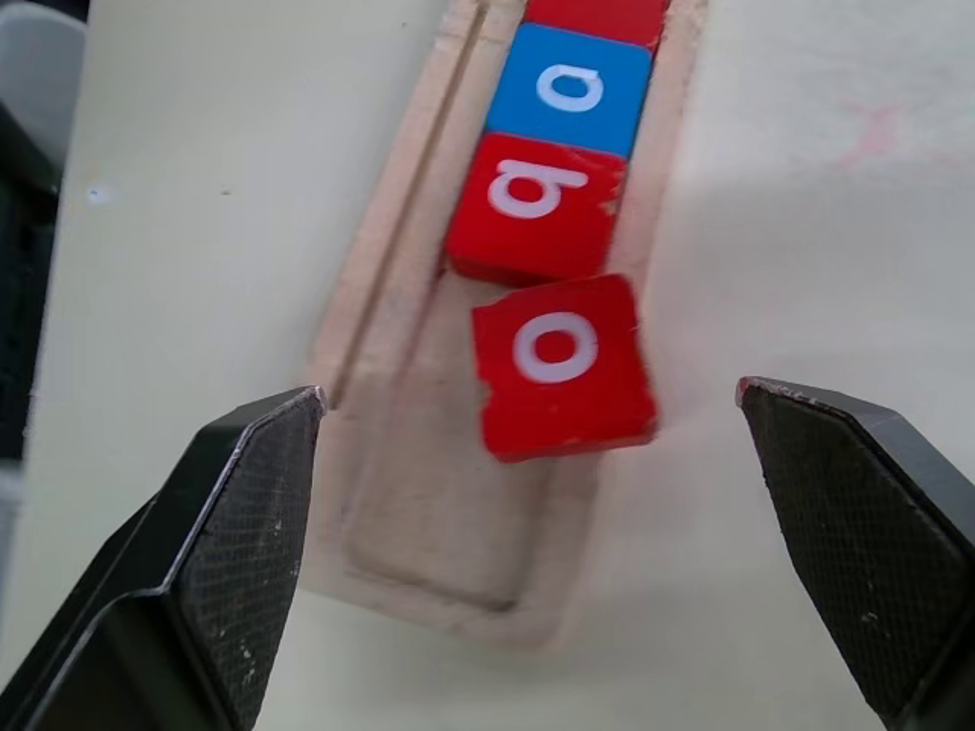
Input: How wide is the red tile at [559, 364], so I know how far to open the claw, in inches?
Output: roughly 1in
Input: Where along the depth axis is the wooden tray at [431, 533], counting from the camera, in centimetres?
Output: roughly 11cm
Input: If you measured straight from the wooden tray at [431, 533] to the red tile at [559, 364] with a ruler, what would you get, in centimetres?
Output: roughly 4cm
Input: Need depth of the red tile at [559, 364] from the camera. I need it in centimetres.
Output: roughly 11cm
